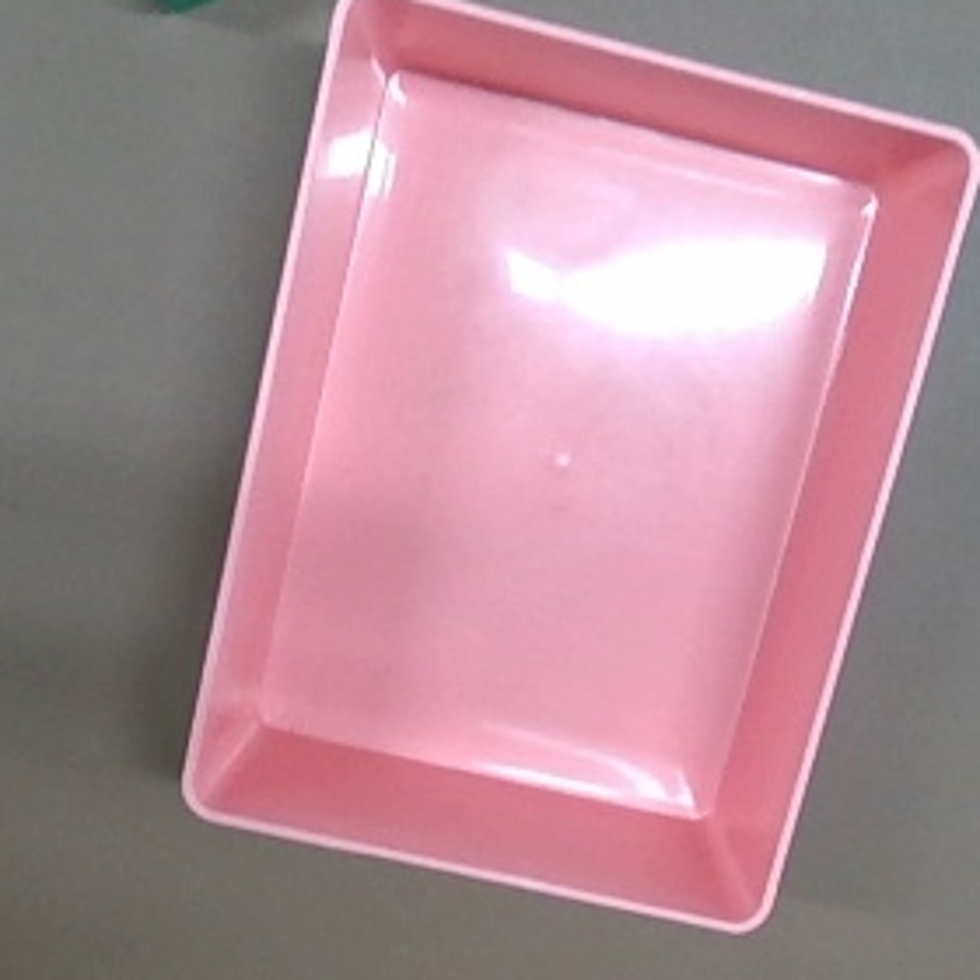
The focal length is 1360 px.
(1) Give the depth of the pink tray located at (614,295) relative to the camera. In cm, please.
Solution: 59
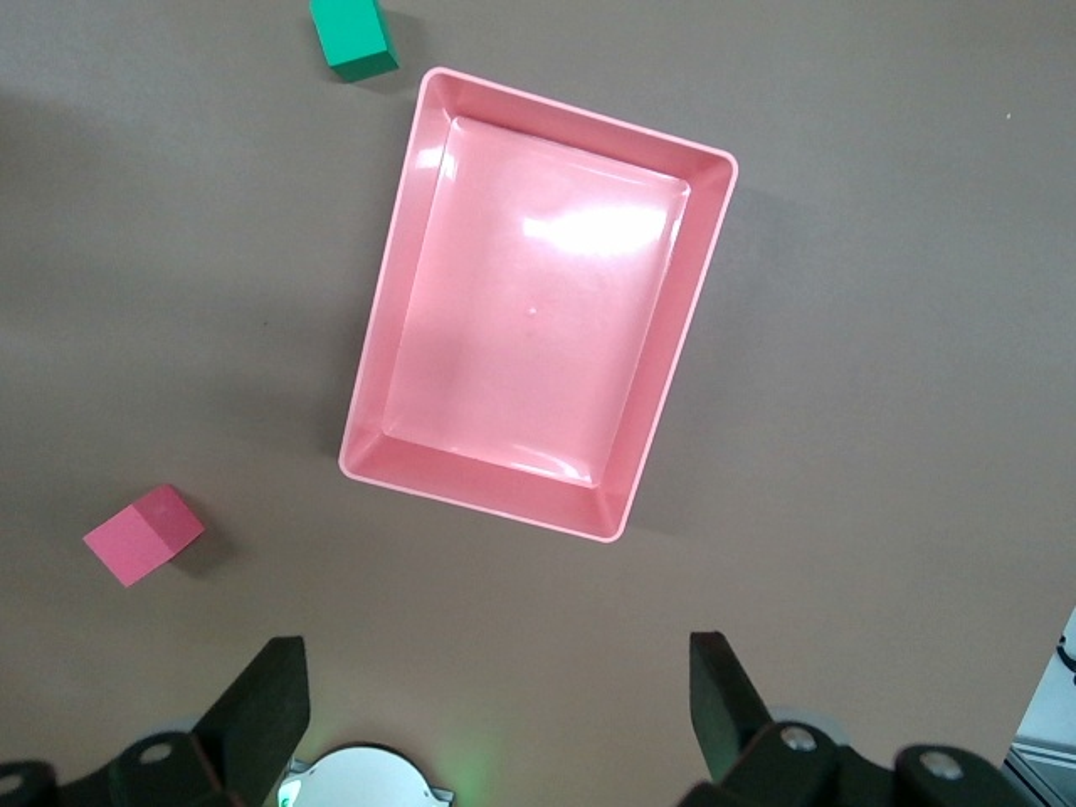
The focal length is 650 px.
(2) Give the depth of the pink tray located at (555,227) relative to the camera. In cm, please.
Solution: 58
